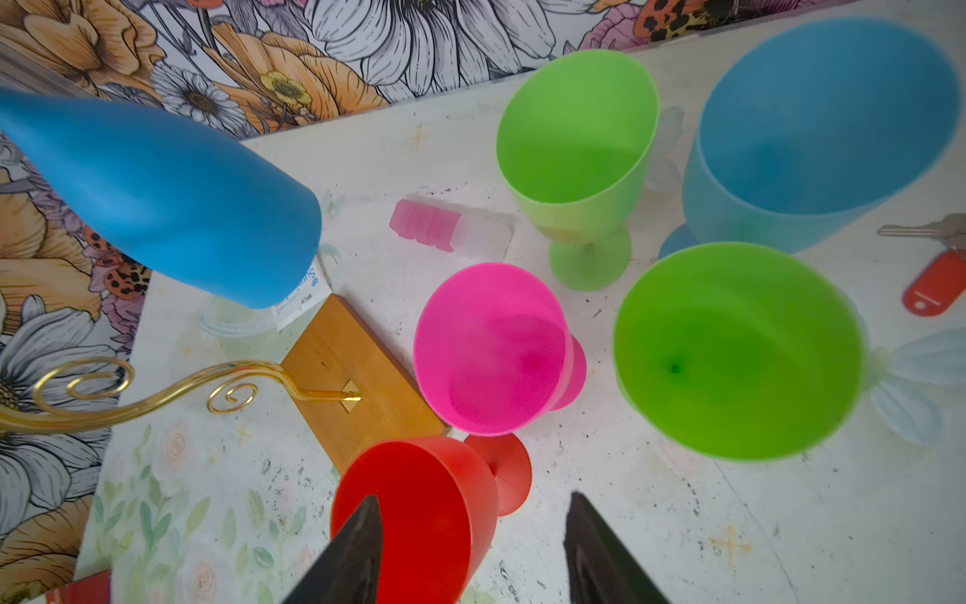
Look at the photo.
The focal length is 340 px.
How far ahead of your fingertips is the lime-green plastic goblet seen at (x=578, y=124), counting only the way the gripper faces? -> Approx. 7.2in.
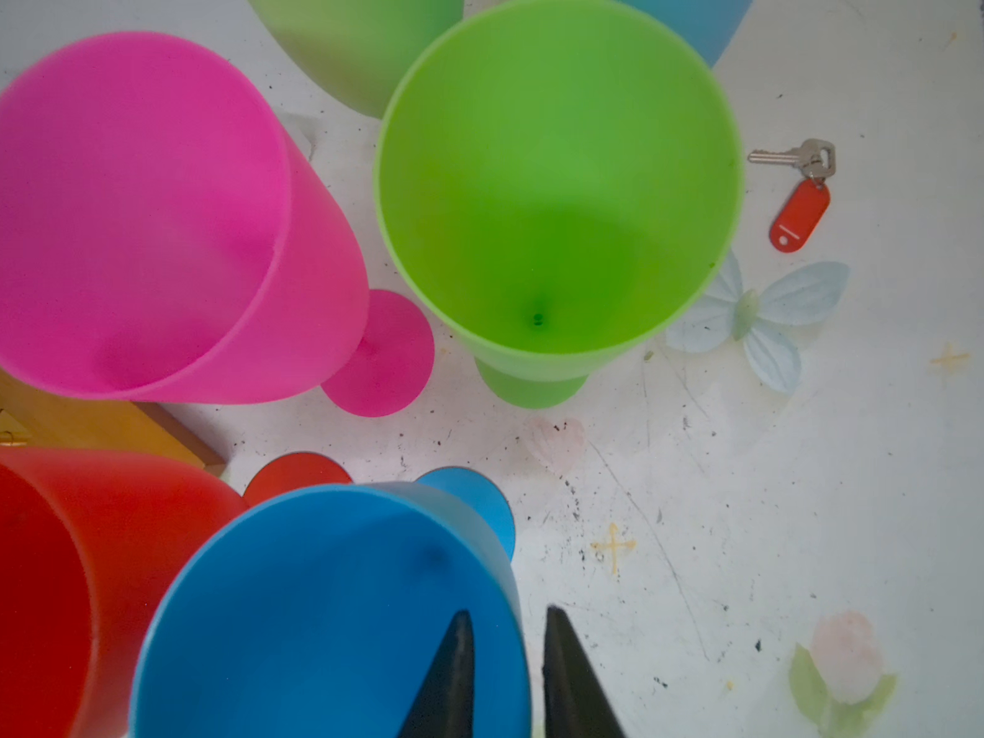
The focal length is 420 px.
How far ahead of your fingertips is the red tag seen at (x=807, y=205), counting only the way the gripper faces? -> Approx. 8.6in.
